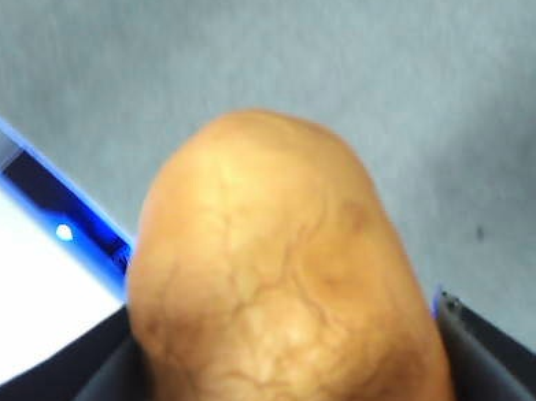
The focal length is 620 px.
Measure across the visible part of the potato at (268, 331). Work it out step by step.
True size: about 4.7 cm
Edges: (149, 361), (422, 294)
Size in pixels = sqrt((422 - 149)^2 + (361 - 294)^2) = 281 px
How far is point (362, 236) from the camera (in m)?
0.10
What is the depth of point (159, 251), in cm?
10.1
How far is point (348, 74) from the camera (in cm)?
34.1
